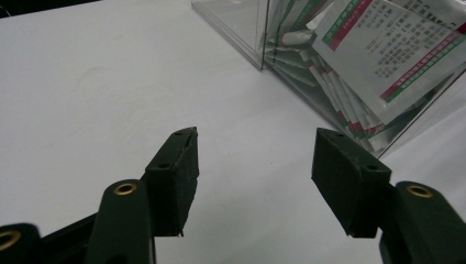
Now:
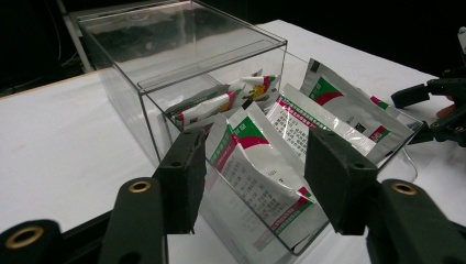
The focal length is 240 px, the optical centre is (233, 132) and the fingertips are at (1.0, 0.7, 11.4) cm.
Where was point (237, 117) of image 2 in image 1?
out of view
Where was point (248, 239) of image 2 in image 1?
[377, 90]
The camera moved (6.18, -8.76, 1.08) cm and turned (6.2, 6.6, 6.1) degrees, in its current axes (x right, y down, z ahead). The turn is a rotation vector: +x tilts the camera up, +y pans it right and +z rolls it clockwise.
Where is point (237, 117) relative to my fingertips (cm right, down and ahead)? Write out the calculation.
In image 1: out of view, so can't triangulate
Estimated depth ≈ 16.4 cm
Right of the camera = (x − centre x) × depth / focal length = (237 − 233) × 16.4 / 240 = 0.3 cm
Down from the camera = (y − centre y) × depth / focal length = (117 − 132) × 16.4 / 240 = -1.0 cm
Offset = (right, down, depth) − fingertips = (0.3, -1.0, 16.4) − (1.0, 0.7, 11.4) = (-0.7, -1.7, 5.0) cm
If I closed now, would that point be between the fingertips? no
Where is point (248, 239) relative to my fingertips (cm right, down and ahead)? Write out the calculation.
In image 1: (377, 90)
Lens distortion: small
Corrected for the turn = (377, 90) rotated by (-6.2, -6.6, -6.1) degrees = (336, 105)
Disparity in y = 105 − 239 = -134 px
Pixels from centre = 105 − 132 = -27 px
Depth = (focal length × move down − pixels from centre × move ahead) / disparity = (240 × (-8.76) − (-27) × 1.08) / (-134) = (-2102.4 − (-29.16)) / (-134) = -2073.24 / (-134) = 15.5 cm
Right of the camera = (x − centre x) × depth / focal length = (248 − 233) × 15.5 / 240 = 1.0 cm
Down from the camera = (y − centre y) × depth / focal length = (239 − 132) × 15.5 / 240 = 6.9 cm
Offset = (right, down, depth) − fingertips = (1.0, 6.9, 15.5) − (1.0, 0.7, 11.4) = (0.0, 6.2, 4.1) cm
If I closed now, would that point be between the fingertips? no
